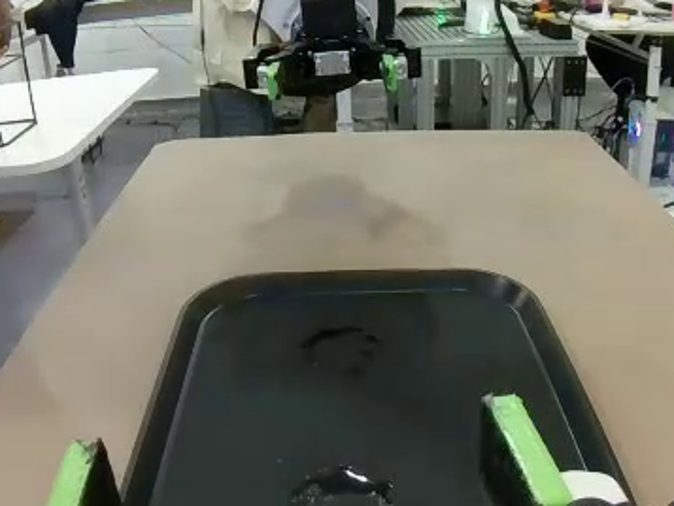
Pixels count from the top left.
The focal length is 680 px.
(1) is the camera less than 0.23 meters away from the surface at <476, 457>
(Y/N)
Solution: N
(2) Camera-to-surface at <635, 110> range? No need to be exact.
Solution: I'd estimate 2.5 meters.
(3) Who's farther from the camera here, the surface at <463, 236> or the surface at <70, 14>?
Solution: Looks like the surface at <70, 14>.
